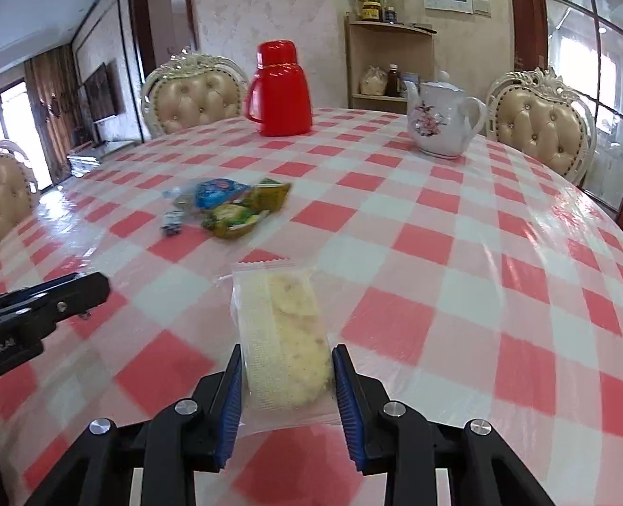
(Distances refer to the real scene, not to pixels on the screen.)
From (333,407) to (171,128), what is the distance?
1.372 m

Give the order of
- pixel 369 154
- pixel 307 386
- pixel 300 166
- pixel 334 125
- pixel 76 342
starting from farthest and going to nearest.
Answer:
1. pixel 334 125
2. pixel 369 154
3. pixel 300 166
4. pixel 76 342
5. pixel 307 386

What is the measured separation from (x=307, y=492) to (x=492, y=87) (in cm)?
148.4

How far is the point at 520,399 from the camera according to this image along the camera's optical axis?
0.133 m

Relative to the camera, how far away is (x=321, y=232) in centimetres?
29.0

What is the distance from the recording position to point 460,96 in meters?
0.429

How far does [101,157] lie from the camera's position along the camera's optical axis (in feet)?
7.692

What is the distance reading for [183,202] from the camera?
0.311m

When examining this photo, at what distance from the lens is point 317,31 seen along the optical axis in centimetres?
103.9

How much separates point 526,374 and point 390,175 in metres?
0.336

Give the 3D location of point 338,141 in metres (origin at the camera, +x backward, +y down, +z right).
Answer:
(-0.575, -0.233, 0.058)

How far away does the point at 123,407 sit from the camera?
0.135m

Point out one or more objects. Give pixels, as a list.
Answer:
- clear-wrapped pale cracker [283,341]

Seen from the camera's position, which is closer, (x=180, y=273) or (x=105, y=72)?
(x=180, y=273)

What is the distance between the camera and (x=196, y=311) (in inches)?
8.09

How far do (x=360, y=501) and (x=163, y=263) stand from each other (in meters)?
0.254

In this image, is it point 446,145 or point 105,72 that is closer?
point 446,145

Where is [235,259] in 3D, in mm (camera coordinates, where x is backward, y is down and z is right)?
(-257, 5, -69)
